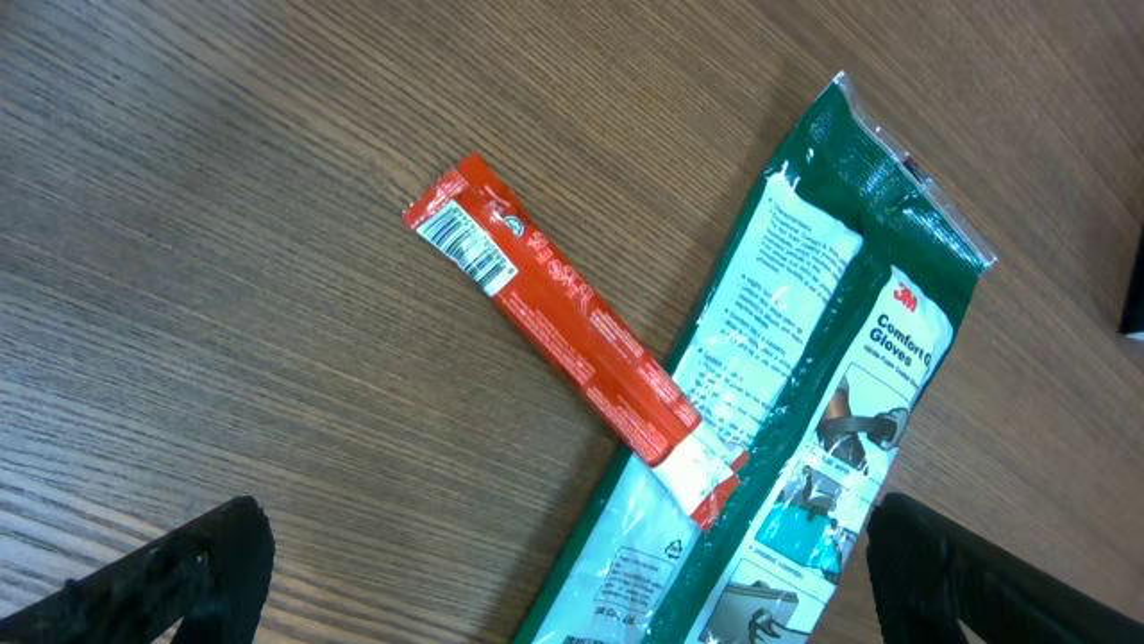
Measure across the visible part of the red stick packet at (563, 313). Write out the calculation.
Physical size: about 16.1 cm
Edges: (436, 182), (733, 489)
Size in pixels = sqrt((733 - 436)^2 + (489 - 182)^2) = 427 px
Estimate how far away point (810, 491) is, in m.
0.24
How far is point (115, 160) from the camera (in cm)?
15.9
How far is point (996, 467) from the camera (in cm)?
31.4
